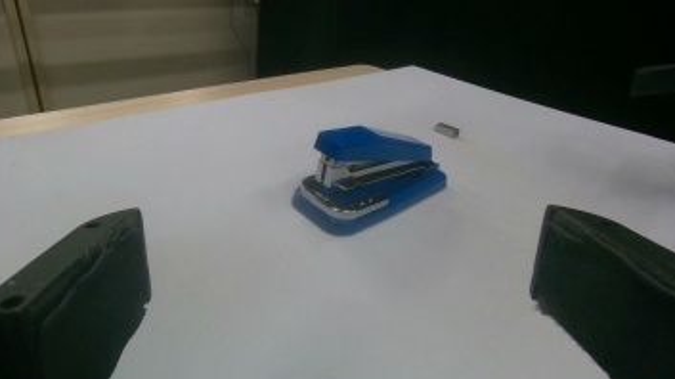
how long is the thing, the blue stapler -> 0.110 m
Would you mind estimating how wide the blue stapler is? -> 0.070 m
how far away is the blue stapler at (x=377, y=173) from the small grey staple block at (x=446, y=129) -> 0.189 m
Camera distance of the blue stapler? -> 0.306 m
